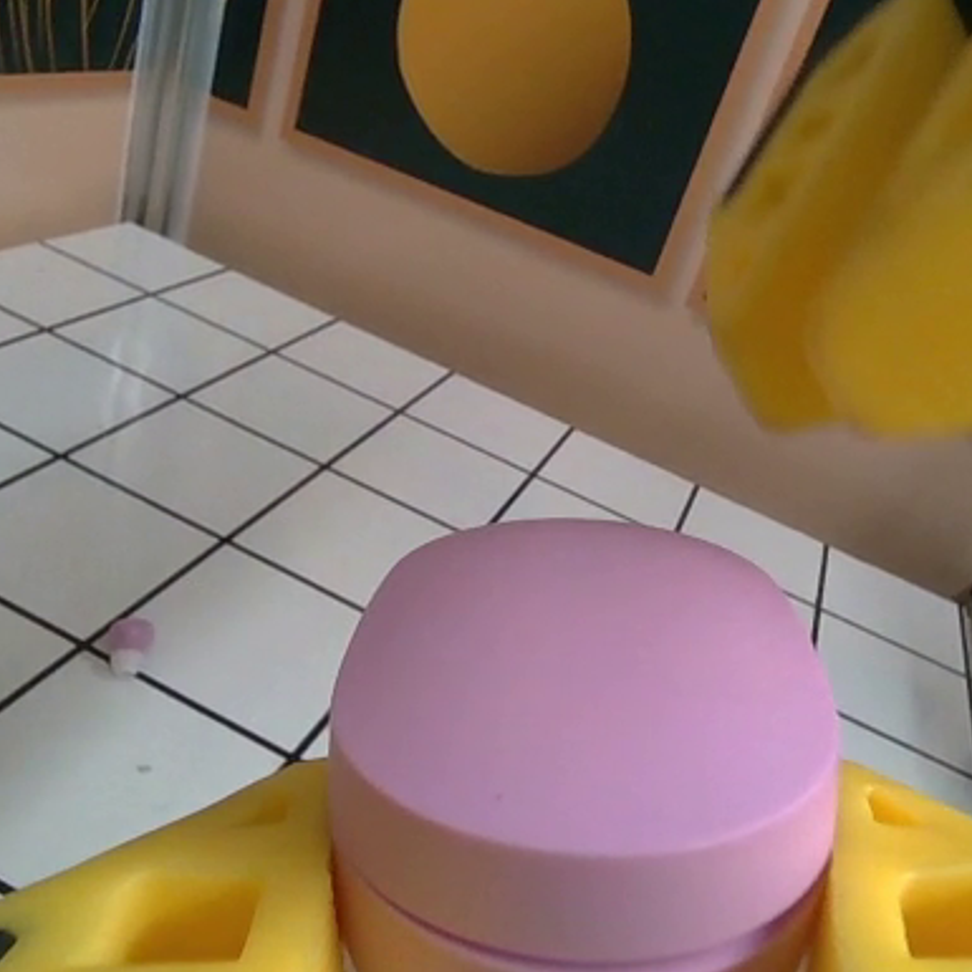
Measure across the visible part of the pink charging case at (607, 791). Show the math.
Actual span ≈ 3.5 cm
Opposite edges: (329, 791), (836, 791)
Span in the image = 836 - 329 = 507 px
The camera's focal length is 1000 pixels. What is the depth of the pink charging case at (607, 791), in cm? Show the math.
Depth = focal length * actual span / span in the image = 1000 * 3.5 / 507 = 6.9 cm
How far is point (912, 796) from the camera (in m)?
0.080
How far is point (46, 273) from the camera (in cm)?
67.3
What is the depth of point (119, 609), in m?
0.431
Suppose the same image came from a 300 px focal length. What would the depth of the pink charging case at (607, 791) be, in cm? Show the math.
Depth = focal length * actual span / span in the image = 300 * 3.5 / 507 = 2.1 cm
